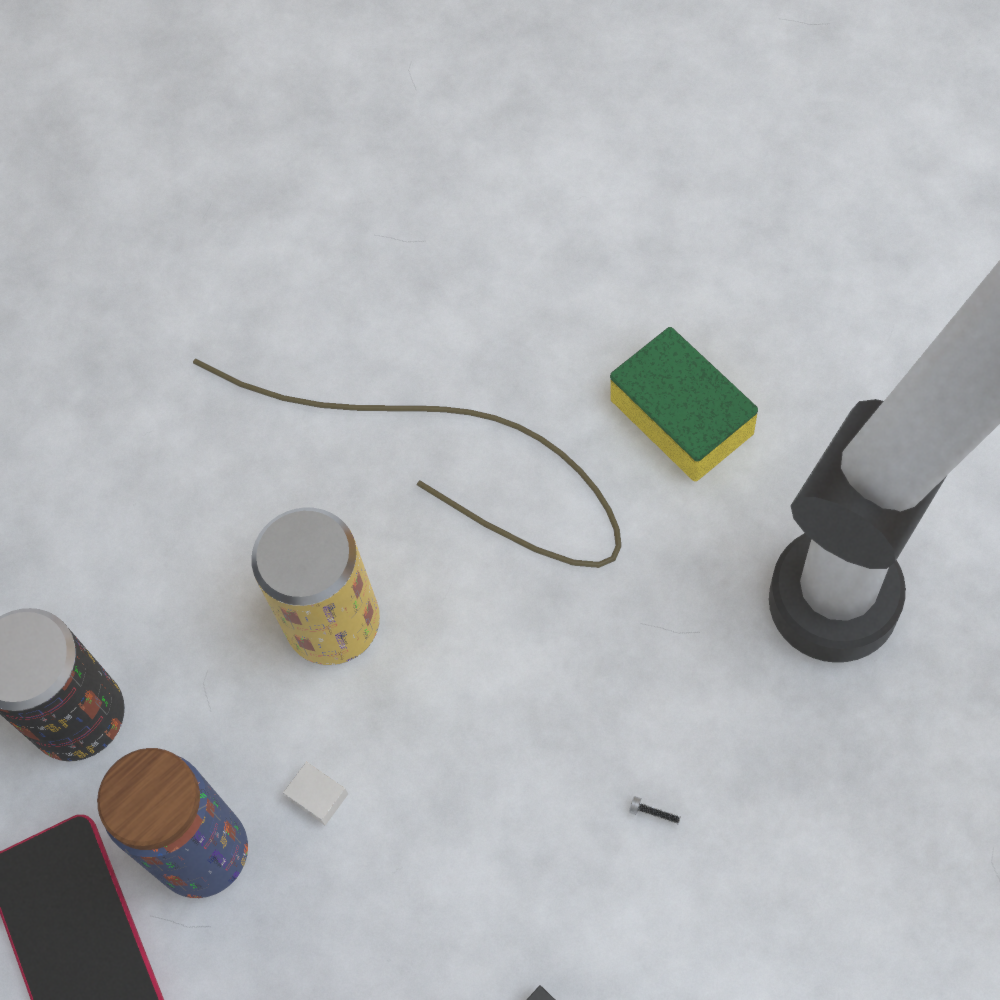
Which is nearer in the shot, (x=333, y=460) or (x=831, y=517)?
(x=831, y=517)

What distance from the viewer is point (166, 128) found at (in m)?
1.330

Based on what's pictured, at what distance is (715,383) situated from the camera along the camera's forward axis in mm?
1160

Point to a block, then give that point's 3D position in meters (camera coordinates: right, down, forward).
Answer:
(315, 793), at (-0.120, 0.190, 1.081)

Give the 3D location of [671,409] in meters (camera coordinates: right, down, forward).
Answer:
(0.119, -0.063, 1.153)

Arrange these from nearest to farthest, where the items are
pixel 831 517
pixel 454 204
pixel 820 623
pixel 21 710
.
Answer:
pixel 831 517
pixel 21 710
pixel 820 623
pixel 454 204

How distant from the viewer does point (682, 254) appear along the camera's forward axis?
1251 mm

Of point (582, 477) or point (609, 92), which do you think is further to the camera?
point (609, 92)

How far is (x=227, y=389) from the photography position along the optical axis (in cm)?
122.7

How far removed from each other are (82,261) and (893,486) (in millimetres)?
683

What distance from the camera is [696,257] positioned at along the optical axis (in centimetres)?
124.9

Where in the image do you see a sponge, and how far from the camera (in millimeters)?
(683, 403), 1155 millimeters

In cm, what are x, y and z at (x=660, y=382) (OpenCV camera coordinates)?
(11.2, -8.2, 116.3)

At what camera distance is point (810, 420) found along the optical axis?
1.187m

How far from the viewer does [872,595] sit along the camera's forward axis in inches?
41.76

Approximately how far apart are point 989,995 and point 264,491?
586 millimetres

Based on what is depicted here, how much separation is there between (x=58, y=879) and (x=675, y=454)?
50.0cm

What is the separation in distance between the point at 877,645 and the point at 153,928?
50.4cm

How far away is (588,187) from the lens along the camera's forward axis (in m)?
1.281
